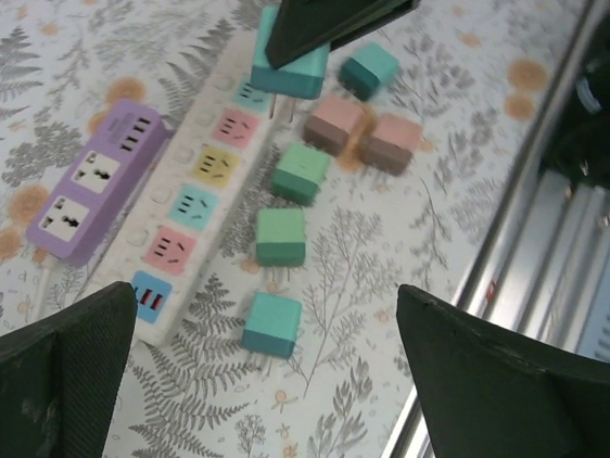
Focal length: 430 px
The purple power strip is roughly 5 centimeters across.
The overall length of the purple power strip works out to 16 centimeters.
